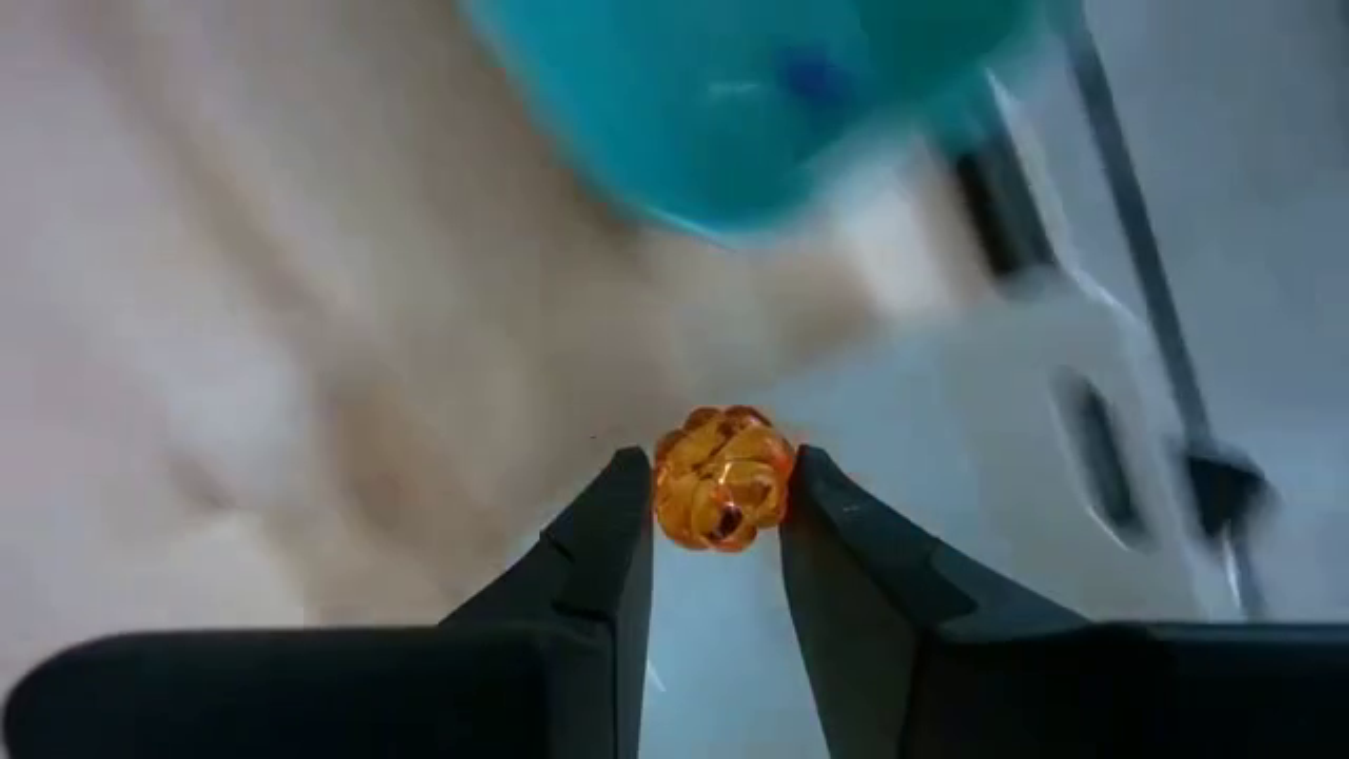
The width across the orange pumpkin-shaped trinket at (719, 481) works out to 20 millimetres.
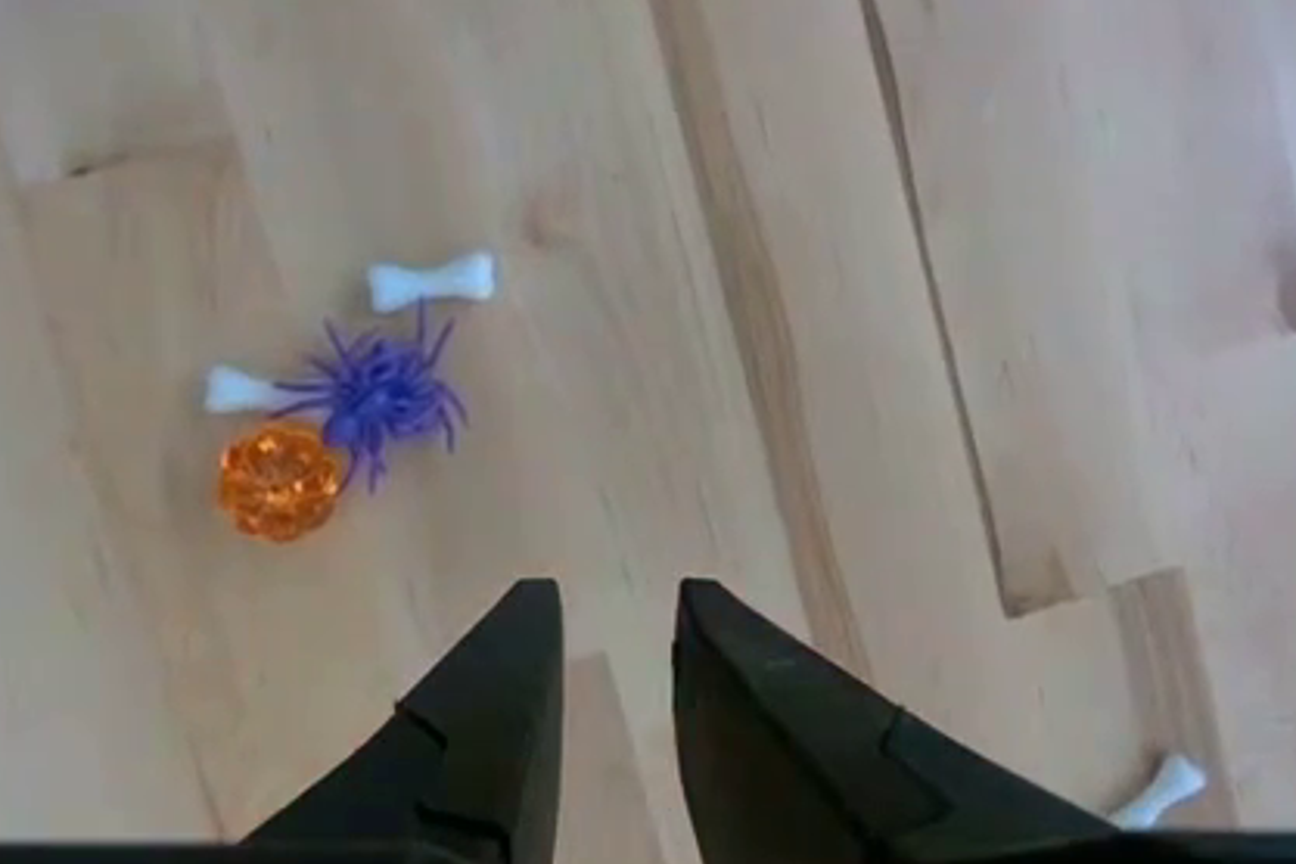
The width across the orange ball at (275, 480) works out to 24 millimetres.
